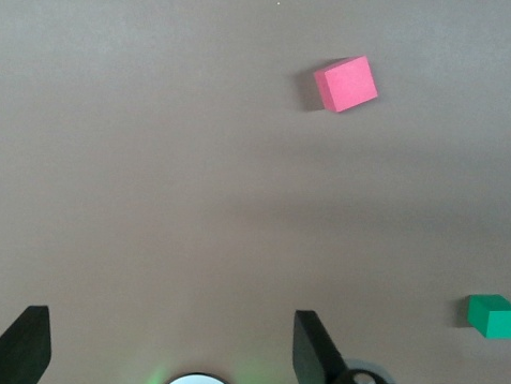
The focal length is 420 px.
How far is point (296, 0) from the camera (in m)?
0.60
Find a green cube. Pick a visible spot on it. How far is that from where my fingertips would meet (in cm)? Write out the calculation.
Where the fingertips would meet: pixel (172, 333), depth: about 16.4 cm
Green cube: pixel (493, 315), depth: about 65.2 cm
Ahead = object depth - fingertip depth = 65.2 - 16.4 = 48.8 cm
Right of the fingertips: about 47.8 cm
Down from the fingertips: about 15.9 cm
Distance = sqrt(ahead^2 + right^2 + down^2) = sqrt(48.8^2 + 47.8^2 + 15.9^2) = 70.1 cm
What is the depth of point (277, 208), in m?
0.67
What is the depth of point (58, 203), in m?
0.68
